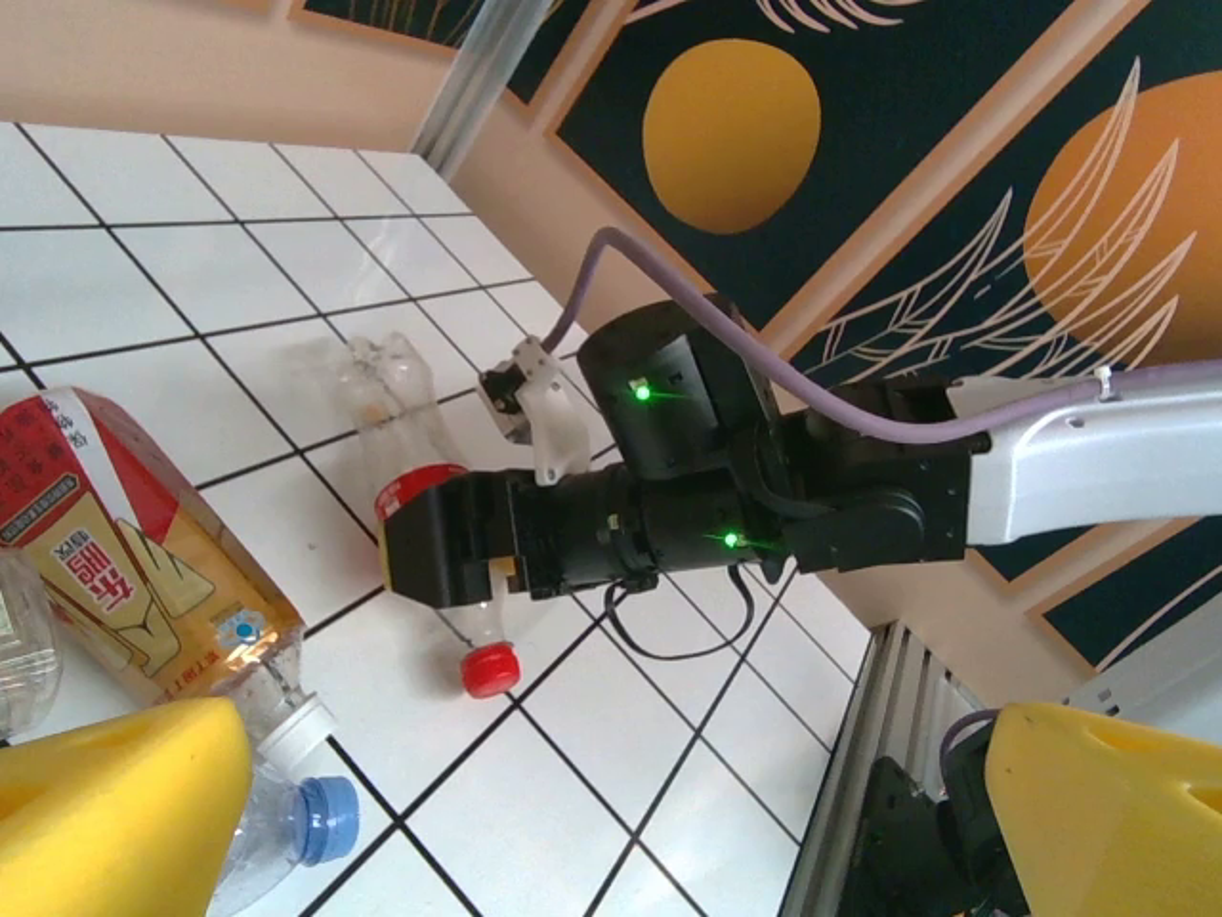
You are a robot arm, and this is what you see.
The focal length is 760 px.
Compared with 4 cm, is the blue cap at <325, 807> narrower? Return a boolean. true
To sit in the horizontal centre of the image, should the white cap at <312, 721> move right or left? right
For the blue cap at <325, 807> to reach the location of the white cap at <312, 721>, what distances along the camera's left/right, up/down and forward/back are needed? 1.1 cm left, 2.8 cm up, 1.6 cm forward
